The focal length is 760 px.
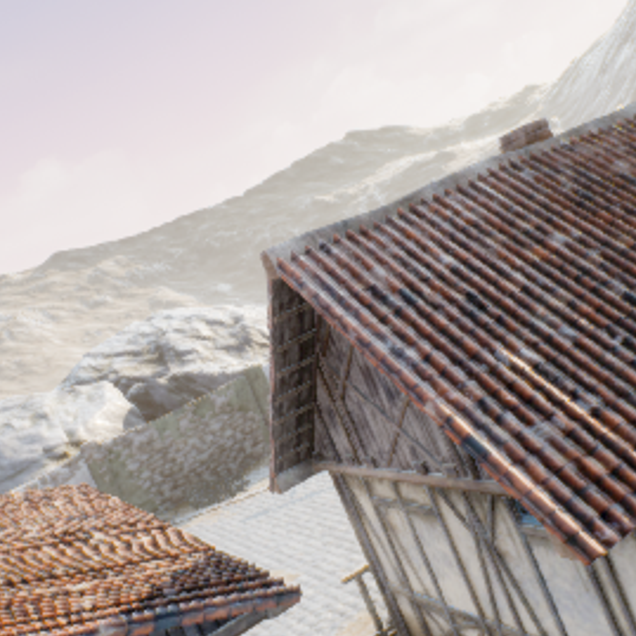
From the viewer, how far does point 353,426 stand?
9505 mm

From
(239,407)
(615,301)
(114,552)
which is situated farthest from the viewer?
(239,407)

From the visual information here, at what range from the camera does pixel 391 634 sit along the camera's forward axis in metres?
11.8

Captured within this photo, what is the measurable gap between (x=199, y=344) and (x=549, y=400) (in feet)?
99.1

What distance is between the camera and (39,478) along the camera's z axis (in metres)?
23.9

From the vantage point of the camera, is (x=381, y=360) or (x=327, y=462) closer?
(x=381, y=360)

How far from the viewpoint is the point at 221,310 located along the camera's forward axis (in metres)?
40.7

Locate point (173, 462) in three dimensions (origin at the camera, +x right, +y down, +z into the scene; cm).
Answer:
(-506, 495, 2615)

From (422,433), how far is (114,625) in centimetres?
368

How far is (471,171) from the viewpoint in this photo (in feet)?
30.9

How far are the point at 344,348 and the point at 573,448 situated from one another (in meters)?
3.24

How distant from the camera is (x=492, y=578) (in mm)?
8705

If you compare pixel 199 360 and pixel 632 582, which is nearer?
pixel 632 582

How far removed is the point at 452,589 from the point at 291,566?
24.2 ft

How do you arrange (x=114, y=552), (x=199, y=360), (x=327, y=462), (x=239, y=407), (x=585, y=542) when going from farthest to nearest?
(x=199, y=360) > (x=239, y=407) > (x=327, y=462) > (x=114, y=552) > (x=585, y=542)

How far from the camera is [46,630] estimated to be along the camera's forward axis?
20.6 ft

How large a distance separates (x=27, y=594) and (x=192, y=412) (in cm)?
1931

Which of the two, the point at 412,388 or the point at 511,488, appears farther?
the point at 412,388

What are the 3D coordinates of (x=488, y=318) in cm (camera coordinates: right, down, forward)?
(166, -2, 758)

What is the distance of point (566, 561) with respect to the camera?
7.46 meters

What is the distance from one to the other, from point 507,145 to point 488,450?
5.88m

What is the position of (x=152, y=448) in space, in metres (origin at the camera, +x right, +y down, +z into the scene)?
(-5.75, 4.42, 25.88)

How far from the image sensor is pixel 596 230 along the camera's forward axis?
8.69 metres
